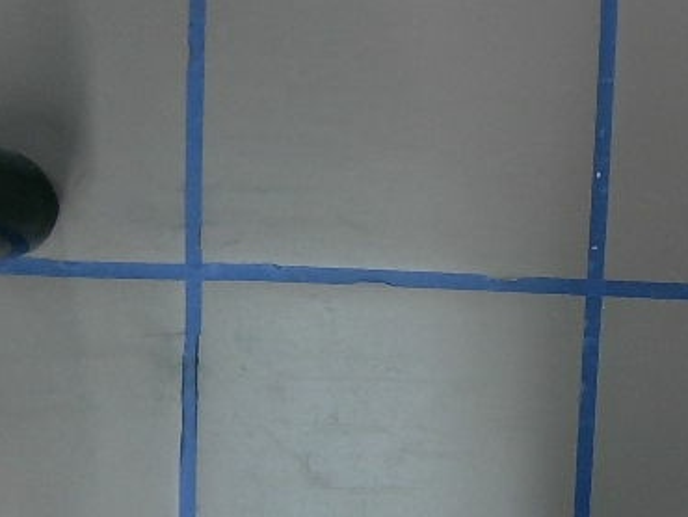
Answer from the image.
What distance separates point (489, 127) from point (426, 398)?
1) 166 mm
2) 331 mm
1
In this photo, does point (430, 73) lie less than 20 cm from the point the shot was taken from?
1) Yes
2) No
2
